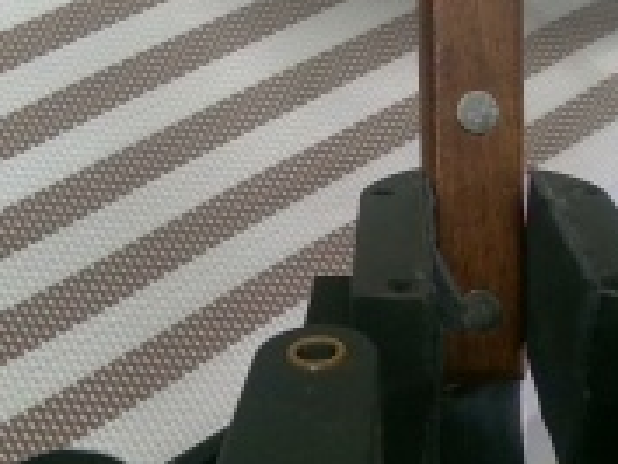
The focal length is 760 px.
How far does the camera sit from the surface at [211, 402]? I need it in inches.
~6.7 in
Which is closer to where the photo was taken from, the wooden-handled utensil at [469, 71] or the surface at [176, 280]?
the wooden-handled utensil at [469, 71]
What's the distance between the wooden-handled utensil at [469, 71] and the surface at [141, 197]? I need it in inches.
~4.4 in
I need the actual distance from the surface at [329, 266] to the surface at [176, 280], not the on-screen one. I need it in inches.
~1.4 in
